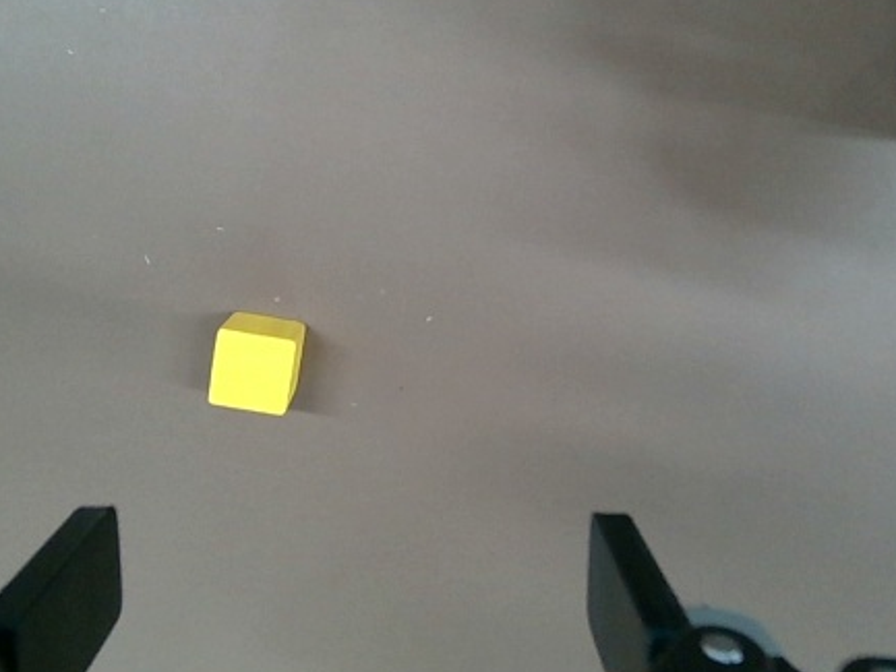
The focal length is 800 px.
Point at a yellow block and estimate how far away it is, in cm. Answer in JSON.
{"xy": [259, 350], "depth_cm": 49.6}
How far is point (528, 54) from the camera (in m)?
0.514
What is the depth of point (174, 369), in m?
0.548
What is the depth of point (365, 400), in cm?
55.1
